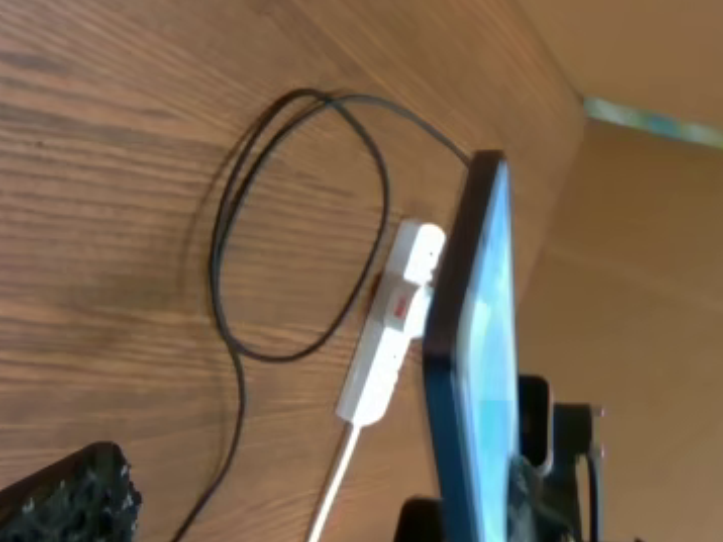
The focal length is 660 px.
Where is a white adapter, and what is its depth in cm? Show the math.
Location: (402, 298)
Opposite edges: (359, 425), (429, 222)
Size in pixels = sqrt((429 - 359)^2 + (425 - 222)^2) = 215 px
Real size ≈ 21.0 cm
Depth = focal length * real size / size in pixels = 660 * 21.0 / 215 = 64.5 cm
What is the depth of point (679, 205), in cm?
91.9
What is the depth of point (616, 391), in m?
0.91
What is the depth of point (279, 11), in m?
0.43
